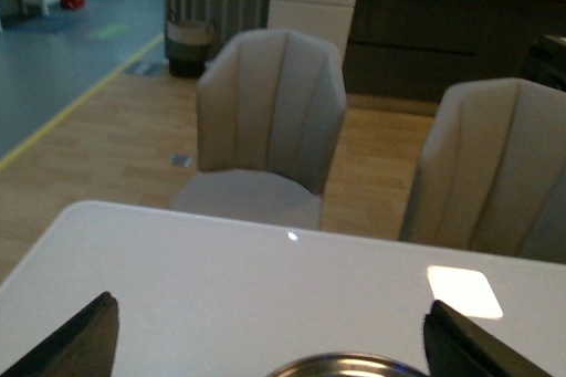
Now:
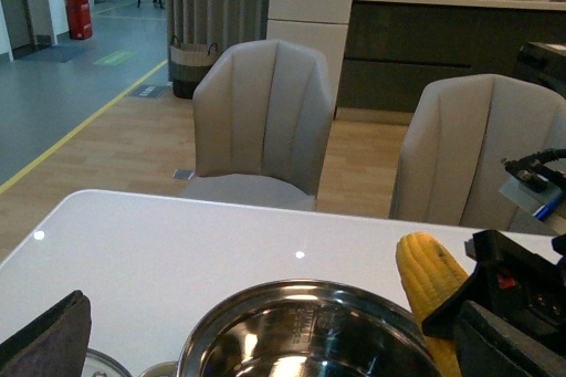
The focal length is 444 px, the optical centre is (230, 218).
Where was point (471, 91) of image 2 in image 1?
[494, 97]
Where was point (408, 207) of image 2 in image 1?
[423, 217]
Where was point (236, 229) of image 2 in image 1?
[250, 253]
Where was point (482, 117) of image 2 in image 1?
[504, 125]
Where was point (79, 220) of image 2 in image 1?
[79, 239]
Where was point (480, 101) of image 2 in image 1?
[503, 108]
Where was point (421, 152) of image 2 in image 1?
[439, 160]
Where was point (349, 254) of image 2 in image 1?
[372, 286]
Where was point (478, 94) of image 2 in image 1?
[501, 101]
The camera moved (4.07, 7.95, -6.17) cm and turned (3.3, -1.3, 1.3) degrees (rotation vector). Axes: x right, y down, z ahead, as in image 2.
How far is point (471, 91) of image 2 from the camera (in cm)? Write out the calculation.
Same point in image 1: (494, 97)
Lens distortion: small
Without the rotation = (494, 97) rotated by (-3.3, 1.3, -1.3) degrees = (501, 117)
Parallax in x = 501 - 471 = 30 px
Pixels from centre = 501 - 230 = 271 px
Depth = (focal length × move right - pixels from centre × move ahead) / parallax = (444 × 4.07 - 271 × (-6.17)) / 30 = (1807.08 - (-1672.07)) / 30 = 3479.15 / 30 = 116.0 cm
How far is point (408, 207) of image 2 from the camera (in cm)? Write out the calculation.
Same point in image 1: (423, 217)
Lens distortion: small
Without the rotation = (423, 217) rotated by (-3.3, 1.3, -1.3) degrees = (436, 238)
Parallax in y = 238 - 207 = 31 px
Pixels from centre = 238 - 218 = 20 px
Depth = (focal length × move down - pixels from centre × move ahead) / parallax = (444 × 7.95 - 20 × (-6.17)) / 31 = (3529.8 - (-123.4)) / 31 = 3653.2 / 31 = 117.8 cm
